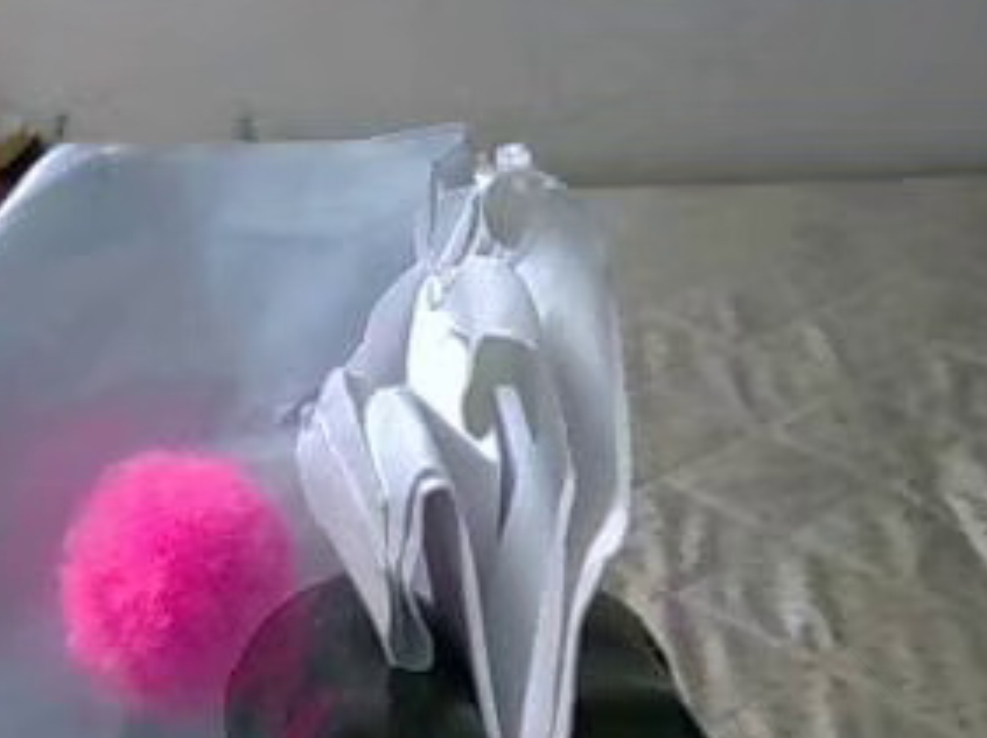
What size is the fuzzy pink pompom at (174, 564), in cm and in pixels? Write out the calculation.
Physical span ≈ 2.0 cm
Edges: (99, 679), (239, 466)
Span in the image = √((239 − 99)² + (679 − 466)²) = 255 px
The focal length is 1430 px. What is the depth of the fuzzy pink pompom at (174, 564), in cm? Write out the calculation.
Distance = focal length × physical span ÷ span in the image = 1430 × 2.0 ÷ 255 = 11.2 cm
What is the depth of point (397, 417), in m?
0.097
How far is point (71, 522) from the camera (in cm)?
11.6
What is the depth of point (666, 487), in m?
0.862
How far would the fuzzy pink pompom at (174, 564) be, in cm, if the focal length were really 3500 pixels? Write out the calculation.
Distance = focal length × physical span ÷ span in the image = 3500 × 2.0 ÷ 255 = 27.5 cm
